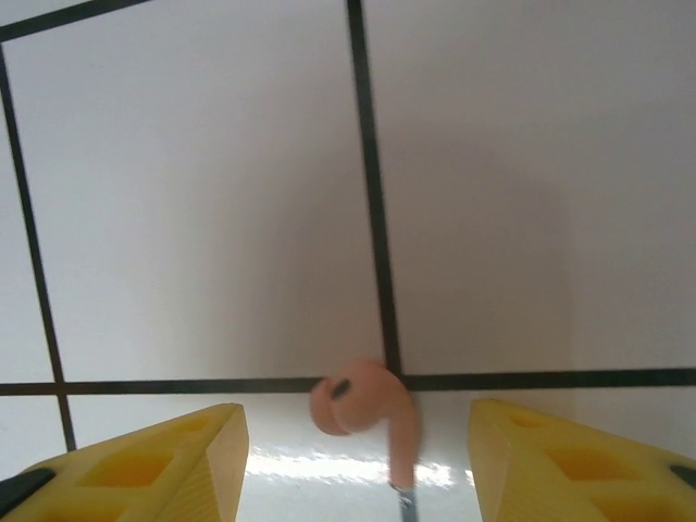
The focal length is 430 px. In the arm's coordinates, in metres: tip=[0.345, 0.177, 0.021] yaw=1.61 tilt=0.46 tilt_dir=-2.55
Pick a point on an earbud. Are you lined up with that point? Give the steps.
Earbud: at (365, 394)
Going straight down, the gripper lands at: (357, 424)
Offset right in the picture ≈ 0.002 m
Offset up in the picture ≈ 0.008 m
Picture right, in the arm's axes = (cos(yaw), sin(yaw)) = (cos(1.61), sin(1.61)) = (-0.039, 0.999)
Picture up, in the arm's axes = (-sin(yaw), cos(yaw)) = (-0.999, -0.039)
Move = offset right × picture right + offset up × picture up = 0.002 × (-0.039, 0.999) + 0.008 × (-0.999, -0.039) = (-0.008, 0.002) m
Target = tip + move = (0.345, 0.177) + (-0.008, 0.002) = (0.337, 0.179) m
Distance to move = √((-0.008)² + 0.002²) = 0.008 m
Lined up (within 0.02 m)? 0.008 < 0.02, so yes
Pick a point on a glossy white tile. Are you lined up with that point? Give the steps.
Glossy white tile: at (189, 127)
Going straight down, the gripper lands at: (357, 424)
Offset right in the picture ≈ -0.043 m
Offset up in the picture ≈ 0.068 m
Picture right, in the arm's axes = (cos(yaw), sin(yaw)) = (cos(1.61), sin(1.61)) = (-0.039, 0.999)
Picture up, in the arm's axes = (-sin(yaw), cos(yaw)) = (-0.999, -0.039)
Move = offset right × picture right + offset up × picture up = -0.043 × (-0.039, 0.999) + 0.068 × (-0.999, -0.039) = (-0.066, -0.046) m
Target = tip + move = (0.345, 0.177) + (-0.066, -0.046) = (0.279, 0.131) m
Distance to move = √((-0.066)² + (-0.046)²) = 0.080 m
Lined up (within 0.02 m)? 0.080 ≥ 0.02, so no
